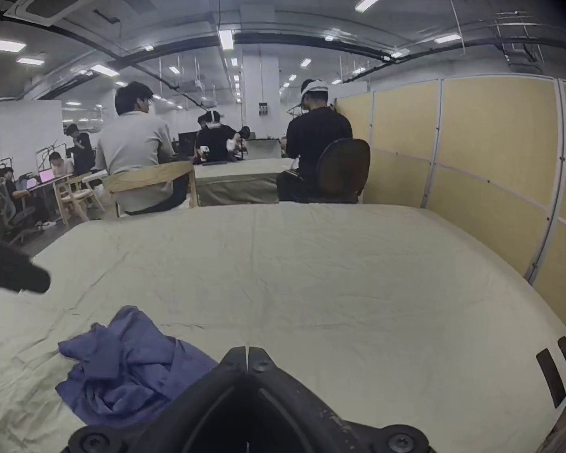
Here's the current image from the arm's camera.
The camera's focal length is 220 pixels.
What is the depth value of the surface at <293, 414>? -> The surface at <293, 414> sits about 6 cm away.
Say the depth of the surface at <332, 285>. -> 49 cm, roughly.
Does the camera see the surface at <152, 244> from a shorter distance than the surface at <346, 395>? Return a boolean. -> False
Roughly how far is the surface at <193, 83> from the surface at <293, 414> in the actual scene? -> Straight line: 856 cm.
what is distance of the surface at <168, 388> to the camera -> 23 cm or so.
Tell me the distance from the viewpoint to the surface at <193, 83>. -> It's 629 cm away.
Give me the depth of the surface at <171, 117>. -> Maybe 668 cm.
